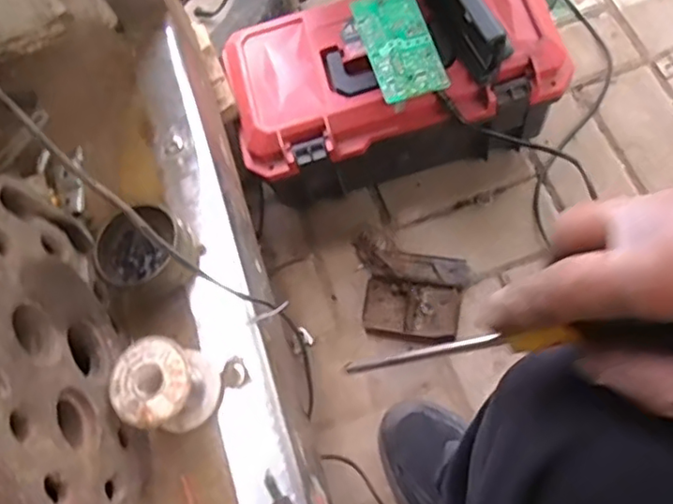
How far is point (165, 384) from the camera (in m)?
0.385
